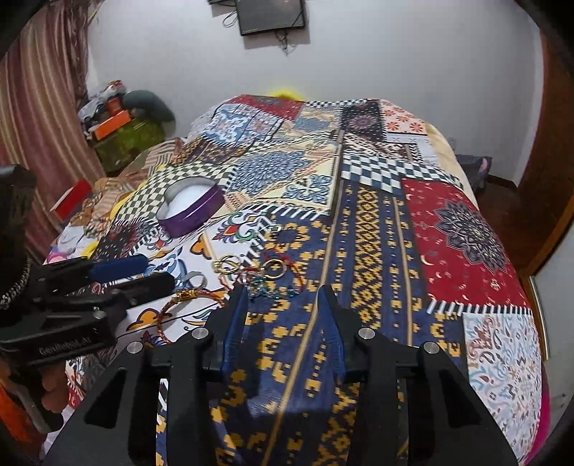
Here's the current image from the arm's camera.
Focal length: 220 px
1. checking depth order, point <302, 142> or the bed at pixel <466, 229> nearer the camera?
The bed at pixel <466, 229>
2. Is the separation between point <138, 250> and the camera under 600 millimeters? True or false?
True
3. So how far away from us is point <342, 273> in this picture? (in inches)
Approximately 6.4 inches
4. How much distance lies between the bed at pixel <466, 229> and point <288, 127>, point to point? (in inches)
Approximately 22.1 inches
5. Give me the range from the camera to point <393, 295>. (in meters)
Approximately 0.149 meters
